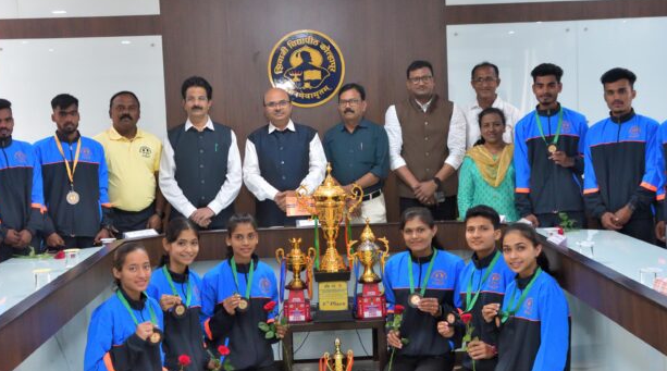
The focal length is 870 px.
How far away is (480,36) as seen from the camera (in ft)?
22.4

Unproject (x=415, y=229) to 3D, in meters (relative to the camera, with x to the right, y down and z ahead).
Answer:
(0.42, 0.22, 4.43)

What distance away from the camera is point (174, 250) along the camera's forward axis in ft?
13.7

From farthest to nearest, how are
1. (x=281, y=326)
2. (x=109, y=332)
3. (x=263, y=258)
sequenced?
(x=263, y=258), (x=281, y=326), (x=109, y=332)

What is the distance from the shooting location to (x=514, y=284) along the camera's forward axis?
12.7 ft

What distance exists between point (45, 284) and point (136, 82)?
131 inches

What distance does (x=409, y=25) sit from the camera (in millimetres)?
6821

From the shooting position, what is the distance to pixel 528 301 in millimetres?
3737

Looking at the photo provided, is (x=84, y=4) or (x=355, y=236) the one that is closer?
(x=355, y=236)

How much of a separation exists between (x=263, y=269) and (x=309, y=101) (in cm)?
256

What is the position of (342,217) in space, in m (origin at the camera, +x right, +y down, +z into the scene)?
(0.05, 0.18, 4.94)

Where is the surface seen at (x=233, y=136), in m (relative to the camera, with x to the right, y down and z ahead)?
(-0.68, -0.33, 5.95)

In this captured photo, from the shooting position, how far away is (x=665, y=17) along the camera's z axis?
683 centimetres

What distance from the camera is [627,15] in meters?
6.83

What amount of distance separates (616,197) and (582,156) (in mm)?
404

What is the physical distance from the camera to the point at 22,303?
3.32 meters

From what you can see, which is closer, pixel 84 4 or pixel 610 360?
pixel 610 360

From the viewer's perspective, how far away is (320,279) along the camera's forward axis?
180 inches

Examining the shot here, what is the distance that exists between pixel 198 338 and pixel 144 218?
190cm

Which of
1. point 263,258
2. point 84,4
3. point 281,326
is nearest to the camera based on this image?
point 281,326

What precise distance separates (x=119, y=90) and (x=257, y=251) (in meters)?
2.45

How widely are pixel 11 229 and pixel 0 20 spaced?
2.28 metres
